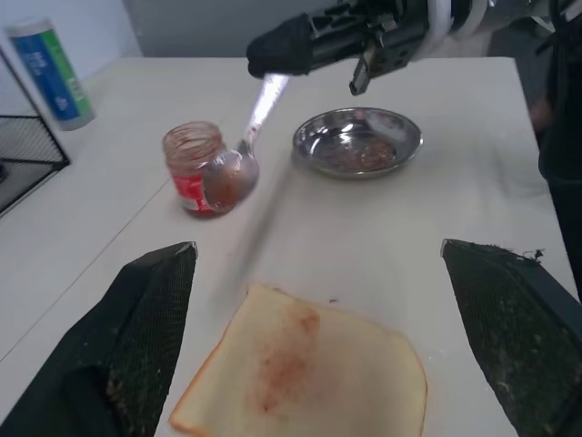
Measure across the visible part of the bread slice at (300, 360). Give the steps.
Real size ≈ 14.6 cm
Opposite edges: (205, 360), (419, 360)
Size in pixels = 419 − 205 = 214 px
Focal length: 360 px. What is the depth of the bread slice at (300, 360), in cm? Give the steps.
Distance = focal length × real size ÷ size in pixels = 360 × 14.6 ÷ 214 = 24.6 cm
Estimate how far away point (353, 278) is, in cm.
29.5
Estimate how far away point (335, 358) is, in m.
0.243
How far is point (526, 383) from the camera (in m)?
0.068
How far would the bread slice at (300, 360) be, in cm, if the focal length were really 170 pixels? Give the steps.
Distance = focal length × real size ÷ size in pixels = 170 × 14.6 ÷ 214 = 11.6 cm
